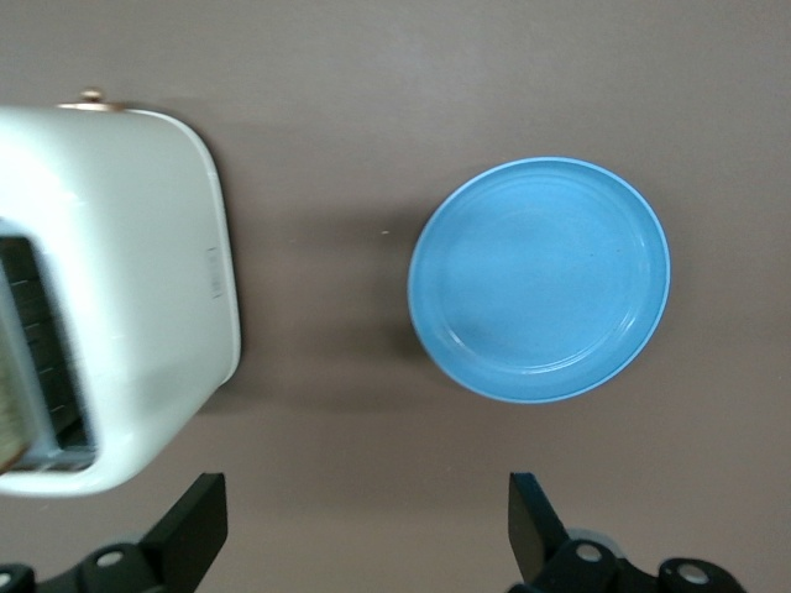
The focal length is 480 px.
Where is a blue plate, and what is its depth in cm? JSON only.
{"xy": [540, 277], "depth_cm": 38.7}
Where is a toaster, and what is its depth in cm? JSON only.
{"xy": [113, 284], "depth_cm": 25.2}
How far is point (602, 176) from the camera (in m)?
0.344
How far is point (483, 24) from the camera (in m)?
0.334
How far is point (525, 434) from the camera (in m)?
0.441
